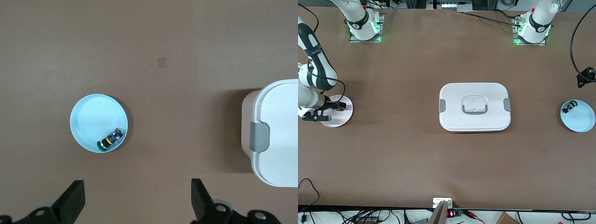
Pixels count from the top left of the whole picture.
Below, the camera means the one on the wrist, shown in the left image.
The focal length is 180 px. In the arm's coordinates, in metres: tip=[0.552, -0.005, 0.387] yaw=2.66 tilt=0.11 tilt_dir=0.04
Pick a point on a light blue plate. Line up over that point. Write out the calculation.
Light blue plate: at (93, 119)
Spot straight below the gripper: (159, 115)
Gap right in the picture ≈ -0.212 m
Gap up in the picture ≈ -0.011 m
Picture right, in the arm's axes = (cos(yaw), sin(yaw)) = (cos(2.66), sin(2.66)) = (-0.886, 0.463)
Picture up, in the arm's axes = (-sin(yaw), cos(yaw)) = (-0.463, -0.886)
Move = gap right × picture right + gap up × picture up = -0.212 × (-0.886, 0.463) + (-0.011) × (-0.463, -0.886) = (0.193, -0.088) m
Goal = tip + move = (0.552, -0.005) + (0.193, -0.088) = (0.745, -0.093) m
Distance to move = √(0.193² + (-0.088)²) = 0.212 m
Lined up to begin with (within 0.02 m)? 0.212 ≥ 0.02, so no
